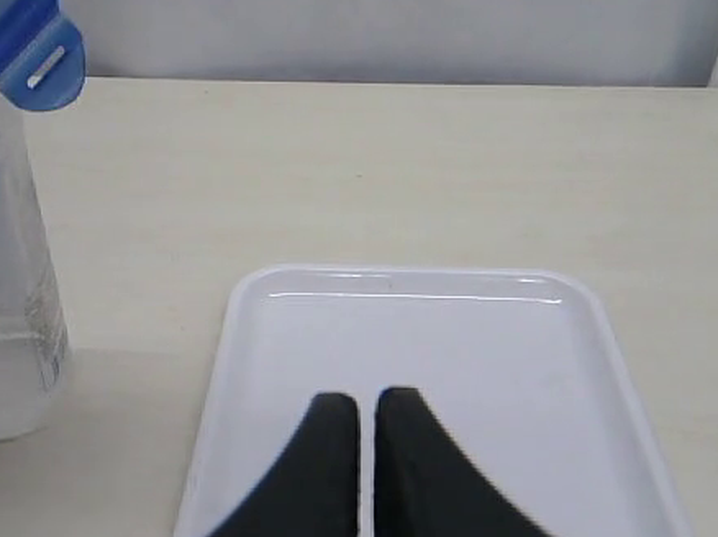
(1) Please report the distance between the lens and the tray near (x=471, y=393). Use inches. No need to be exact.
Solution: 15 in
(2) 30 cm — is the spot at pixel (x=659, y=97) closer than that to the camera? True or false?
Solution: false
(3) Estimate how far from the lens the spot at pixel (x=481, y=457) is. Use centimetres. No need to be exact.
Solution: 36 cm
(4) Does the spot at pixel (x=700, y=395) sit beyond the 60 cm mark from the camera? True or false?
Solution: false
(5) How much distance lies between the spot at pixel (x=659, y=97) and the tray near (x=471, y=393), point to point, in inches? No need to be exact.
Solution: 16 in
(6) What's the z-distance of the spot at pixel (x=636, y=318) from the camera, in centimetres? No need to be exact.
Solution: 44 cm
